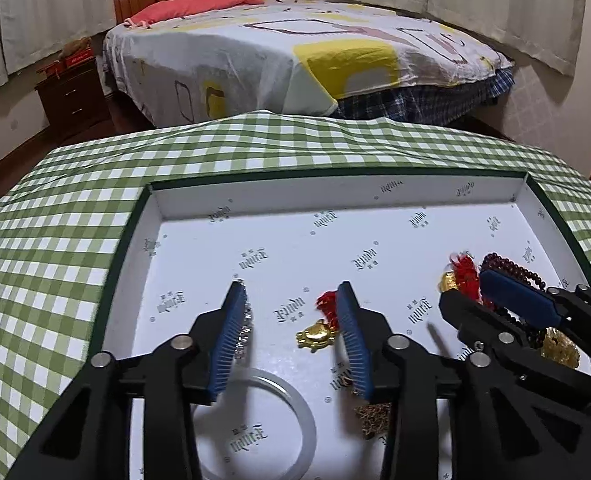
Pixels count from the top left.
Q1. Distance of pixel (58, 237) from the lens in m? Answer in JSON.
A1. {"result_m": 0.186}

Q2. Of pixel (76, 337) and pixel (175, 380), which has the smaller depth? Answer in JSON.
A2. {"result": "pixel (175, 380)"}

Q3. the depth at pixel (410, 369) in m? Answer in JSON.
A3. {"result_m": 0.067}

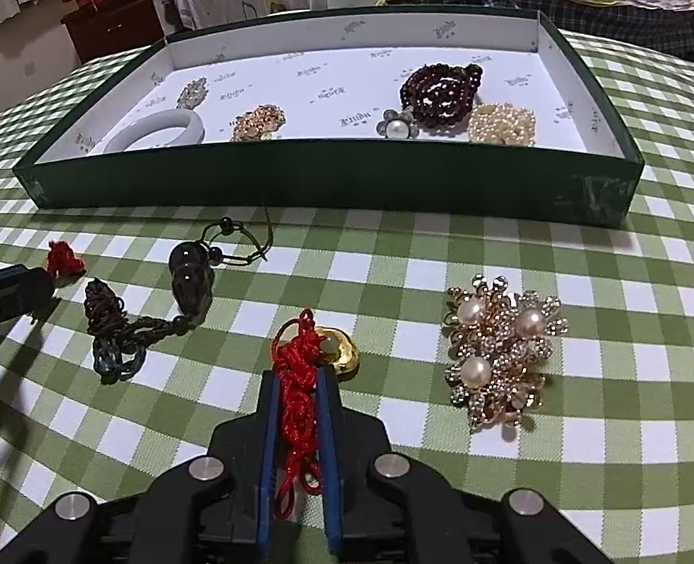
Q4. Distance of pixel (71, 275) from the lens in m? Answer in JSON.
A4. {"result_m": 0.180}

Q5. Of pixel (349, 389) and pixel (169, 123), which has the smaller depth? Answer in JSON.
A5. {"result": "pixel (349, 389)"}

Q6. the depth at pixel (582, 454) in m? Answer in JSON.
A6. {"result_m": 0.108}

